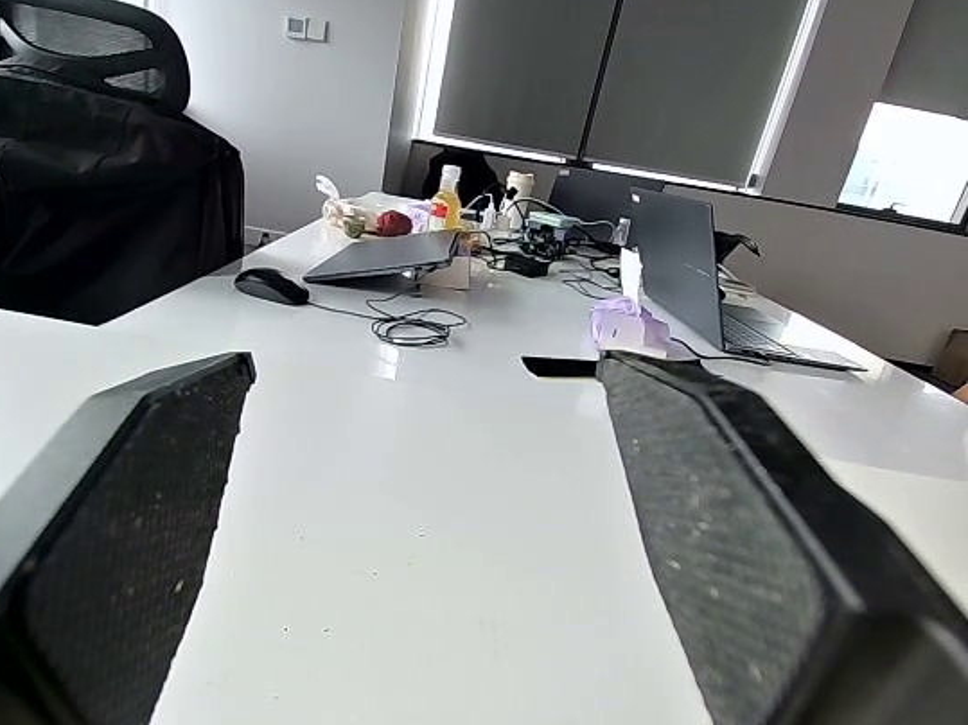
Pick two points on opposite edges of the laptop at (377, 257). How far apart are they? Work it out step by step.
True span ≈ 22.9 cm
Edges: (320, 264), (454, 248)
Apparent span = √((454 − 320)² + (264 − 248)²) = 135 px
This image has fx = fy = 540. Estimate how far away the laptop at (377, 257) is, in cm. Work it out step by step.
Distance = focal length × true span / apparent span = 540 × 22.9 / 135 = 91.6 cm
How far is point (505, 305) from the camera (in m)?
0.908
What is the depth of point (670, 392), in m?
0.075
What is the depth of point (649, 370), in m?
0.084
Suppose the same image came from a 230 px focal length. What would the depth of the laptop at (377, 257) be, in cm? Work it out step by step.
Distance = focal length × true span / apparent span = 230 × 22.9 / 135 = 39.0 cm
